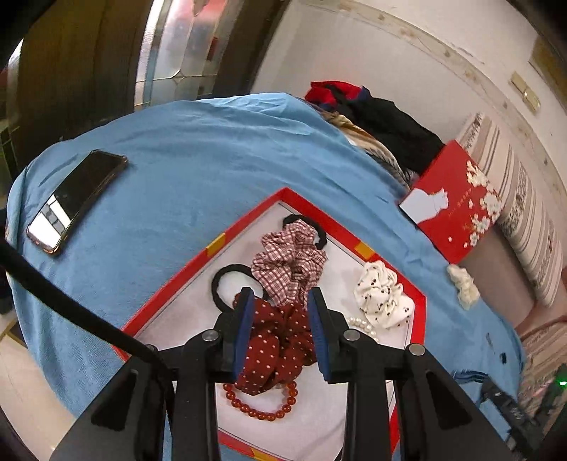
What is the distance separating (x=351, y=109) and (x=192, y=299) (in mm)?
711

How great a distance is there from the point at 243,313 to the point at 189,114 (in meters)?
0.41

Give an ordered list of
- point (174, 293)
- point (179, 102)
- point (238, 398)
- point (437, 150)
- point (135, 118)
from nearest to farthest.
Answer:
point (238, 398) < point (174, 293) < point (135, 118) < point (179, 102) < point (437, 150)

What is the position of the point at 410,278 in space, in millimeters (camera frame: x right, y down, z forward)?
(216, 69, 315)

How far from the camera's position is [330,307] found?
0.22 m

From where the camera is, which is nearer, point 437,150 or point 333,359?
point 333,359

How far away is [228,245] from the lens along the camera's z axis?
216 millimetres

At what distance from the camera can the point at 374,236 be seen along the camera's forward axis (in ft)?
1.10

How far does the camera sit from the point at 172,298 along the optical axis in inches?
6.29

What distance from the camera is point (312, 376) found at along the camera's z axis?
166 millimetres

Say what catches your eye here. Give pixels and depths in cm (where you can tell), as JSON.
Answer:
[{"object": "pearl bracelet", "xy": [361, 324]}, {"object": "white printed scrunchie", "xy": [381, 296], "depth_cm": 21.2}, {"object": "dark red dotted scrunchie", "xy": [280, 347], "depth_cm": 14.5}, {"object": "red-rimmed tray", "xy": [200, 258], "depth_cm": 17.3}, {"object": "plaid scrunchie", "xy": [287, 258], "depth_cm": 19.3}, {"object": "blue cloth", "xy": [177, 149], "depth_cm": 27.7}]

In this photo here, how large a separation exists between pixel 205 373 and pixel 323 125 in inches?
22.75

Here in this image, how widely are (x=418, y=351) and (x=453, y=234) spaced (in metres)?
0.52

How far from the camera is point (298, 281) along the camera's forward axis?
0.20 m

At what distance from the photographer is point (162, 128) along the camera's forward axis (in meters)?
0.29

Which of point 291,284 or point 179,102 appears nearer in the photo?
point 291,284

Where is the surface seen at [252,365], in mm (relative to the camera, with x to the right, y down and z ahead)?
(-19, 81, 120)

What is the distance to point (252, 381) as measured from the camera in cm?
11.8
